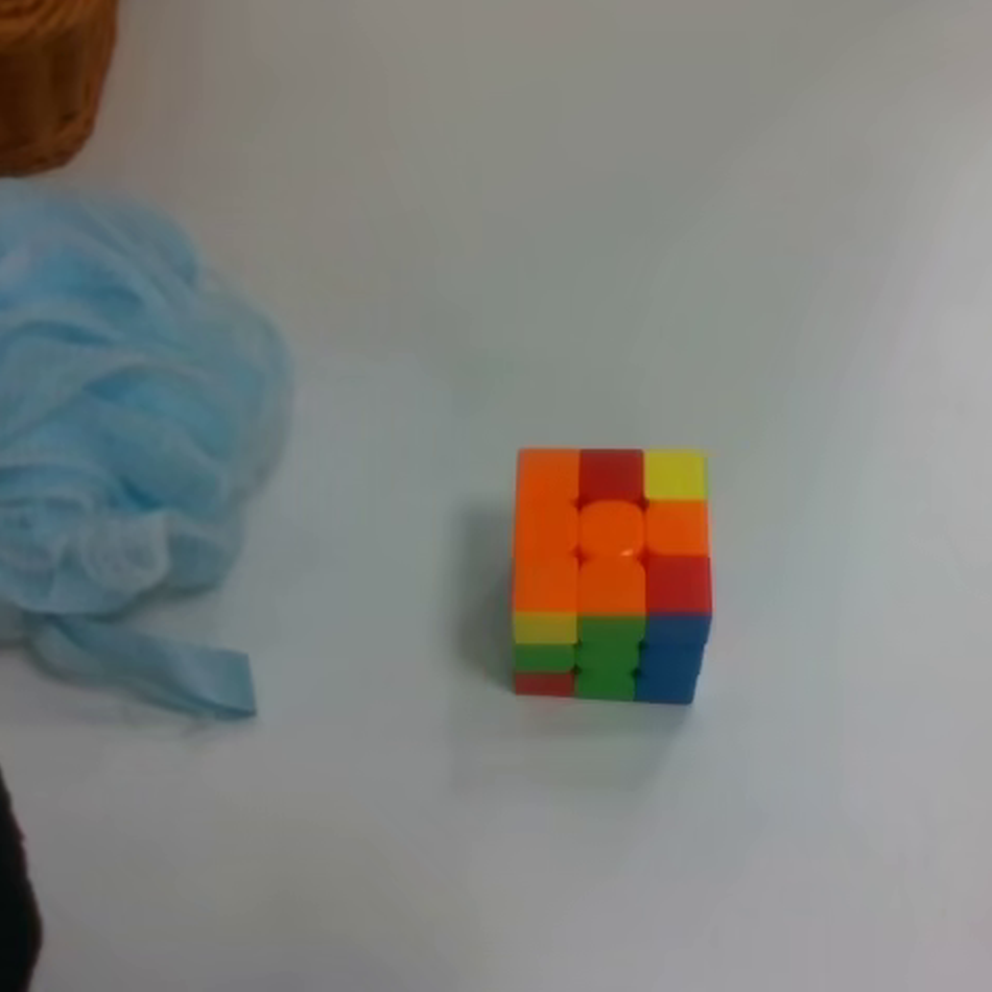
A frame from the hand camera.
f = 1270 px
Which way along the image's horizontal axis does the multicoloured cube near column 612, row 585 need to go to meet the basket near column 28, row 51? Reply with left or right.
Left.
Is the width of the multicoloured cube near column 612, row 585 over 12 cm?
No.
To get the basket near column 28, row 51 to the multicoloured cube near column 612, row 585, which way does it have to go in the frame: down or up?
Down.
